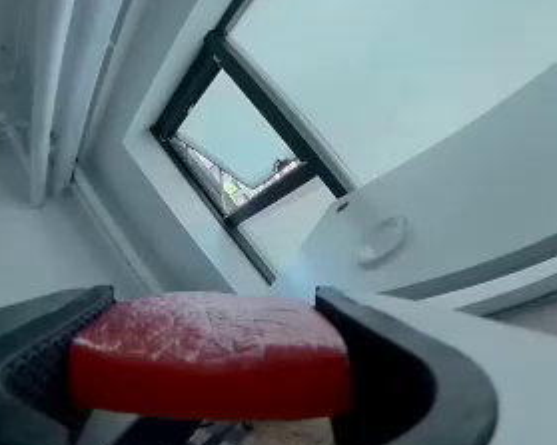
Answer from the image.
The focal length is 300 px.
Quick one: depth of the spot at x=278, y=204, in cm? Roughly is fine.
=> around 187 cm
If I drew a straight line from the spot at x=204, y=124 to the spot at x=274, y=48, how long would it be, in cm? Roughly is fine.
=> around 76 cm
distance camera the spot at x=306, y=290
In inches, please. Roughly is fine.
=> around 30 in
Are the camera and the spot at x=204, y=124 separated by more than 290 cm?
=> no
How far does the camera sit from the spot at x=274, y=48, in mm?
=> around 1309 mm
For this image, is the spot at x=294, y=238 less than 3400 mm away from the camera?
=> yes
